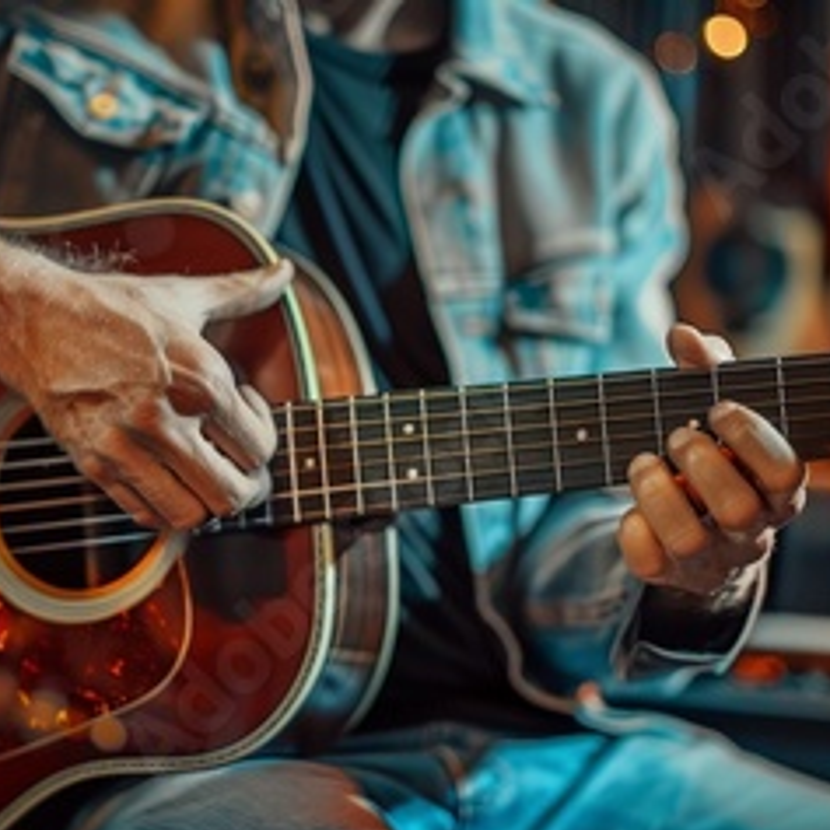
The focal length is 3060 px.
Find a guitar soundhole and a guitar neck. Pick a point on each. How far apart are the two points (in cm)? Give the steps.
Guitar soundhole: pixel (61, 516), depth ≈ 170.6 cm
Guitar neck: pixel (625, 429), depth ≈ 164.4 cm
Offset across the image ≈ 31.3 cm
Depth offset = 170.6 - 164.4 = 6.2 cm
Distance = sqrt(offset across the image^2 + depth offset^2) = sqrt(31.3^2 + 6.2^2) = 31.9 cm
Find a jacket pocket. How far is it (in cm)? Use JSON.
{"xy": [103, 92], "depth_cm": 177.6}
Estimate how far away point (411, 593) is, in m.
1.76
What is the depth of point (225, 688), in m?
1.70
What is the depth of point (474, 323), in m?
1.76
